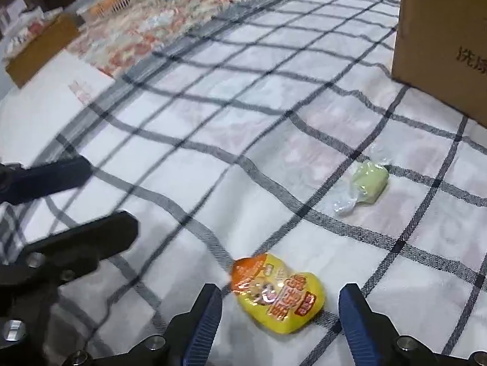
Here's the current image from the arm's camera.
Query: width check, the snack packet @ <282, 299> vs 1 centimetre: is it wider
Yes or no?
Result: yes
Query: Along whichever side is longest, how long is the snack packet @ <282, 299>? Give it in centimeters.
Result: 4.6 centimetres
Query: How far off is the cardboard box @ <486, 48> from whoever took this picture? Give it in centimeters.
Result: 12.4 centimetres
